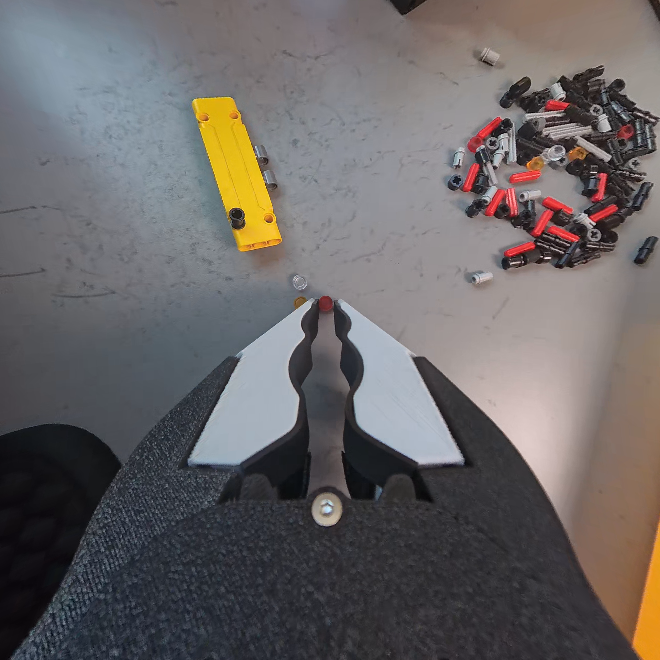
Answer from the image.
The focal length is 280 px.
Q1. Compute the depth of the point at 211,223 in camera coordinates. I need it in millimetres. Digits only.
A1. 159

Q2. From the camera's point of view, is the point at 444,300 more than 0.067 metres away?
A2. yep

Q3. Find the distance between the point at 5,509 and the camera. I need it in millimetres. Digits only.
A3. 127

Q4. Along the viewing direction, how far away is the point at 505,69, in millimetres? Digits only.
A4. 166

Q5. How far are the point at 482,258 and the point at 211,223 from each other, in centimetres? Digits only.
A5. 15.6

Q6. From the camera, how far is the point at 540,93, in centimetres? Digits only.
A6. 16.0

